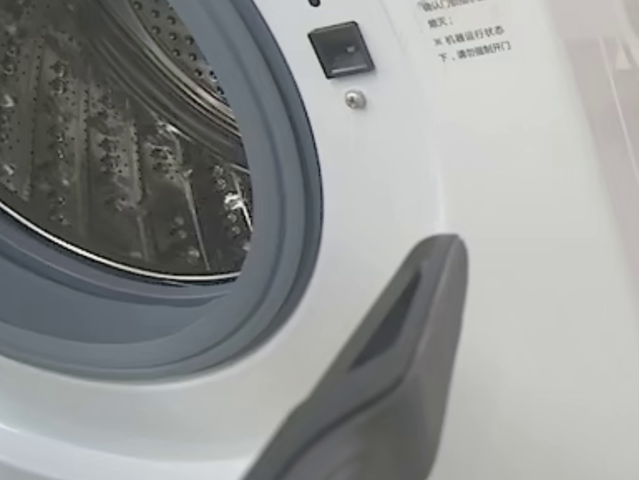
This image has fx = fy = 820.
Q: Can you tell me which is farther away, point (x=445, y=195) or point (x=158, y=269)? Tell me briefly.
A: point (x=158, y=269)
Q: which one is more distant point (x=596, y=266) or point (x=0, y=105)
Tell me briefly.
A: Probably point (x=0, y=105).
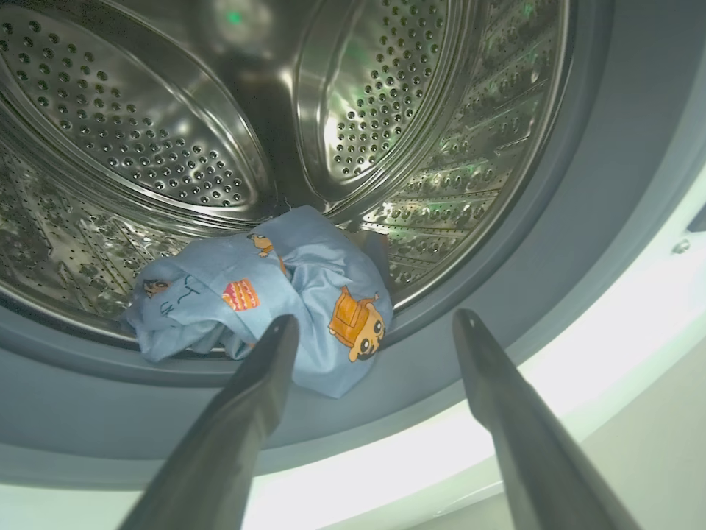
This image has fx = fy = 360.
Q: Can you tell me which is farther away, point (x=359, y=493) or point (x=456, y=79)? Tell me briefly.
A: point (x=456, y=79)
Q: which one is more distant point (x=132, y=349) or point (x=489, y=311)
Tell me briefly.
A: Probably point (x=132, y=349).
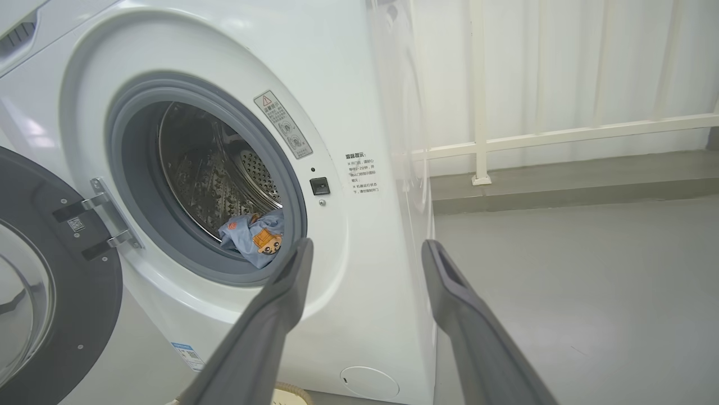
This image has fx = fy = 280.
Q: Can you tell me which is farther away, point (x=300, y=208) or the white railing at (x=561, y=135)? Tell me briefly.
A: the white railing at (x=561, y=135)
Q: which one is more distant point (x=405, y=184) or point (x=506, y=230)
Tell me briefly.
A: Probably point (x=506, y=230).
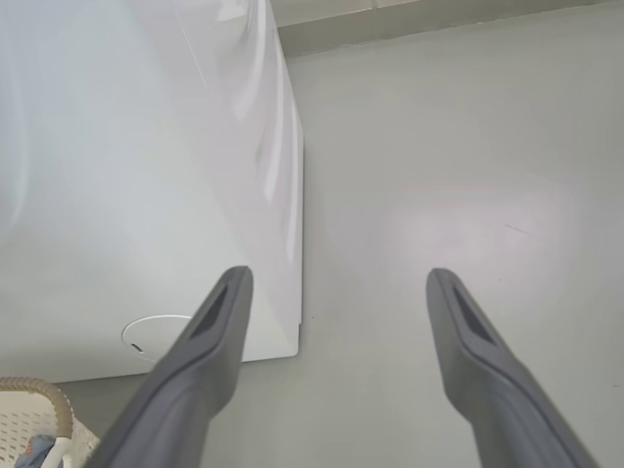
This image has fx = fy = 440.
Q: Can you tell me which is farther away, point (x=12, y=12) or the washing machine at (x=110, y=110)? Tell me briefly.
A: the washing machine at (x=110, y=110)
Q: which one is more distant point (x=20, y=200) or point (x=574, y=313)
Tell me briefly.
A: Probably point (x=574, y=313).
